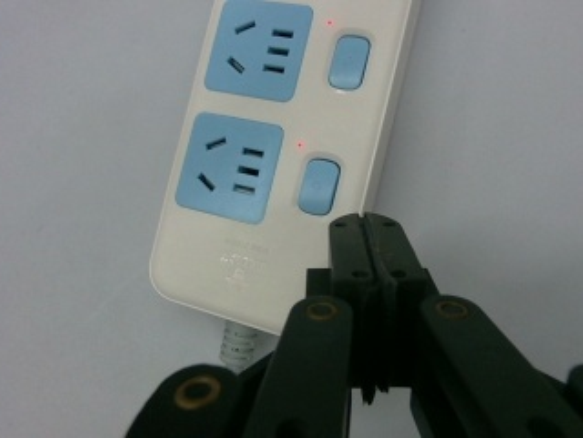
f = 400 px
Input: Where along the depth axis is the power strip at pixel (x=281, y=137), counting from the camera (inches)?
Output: 5.2in
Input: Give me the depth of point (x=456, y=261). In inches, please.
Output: 5.5in
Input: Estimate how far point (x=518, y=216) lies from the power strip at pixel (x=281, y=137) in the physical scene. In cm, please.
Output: 8.9cm
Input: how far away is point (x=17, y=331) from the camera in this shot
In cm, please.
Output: 19.7cm
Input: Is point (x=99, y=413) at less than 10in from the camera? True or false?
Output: true
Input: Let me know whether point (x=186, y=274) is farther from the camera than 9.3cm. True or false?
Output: true
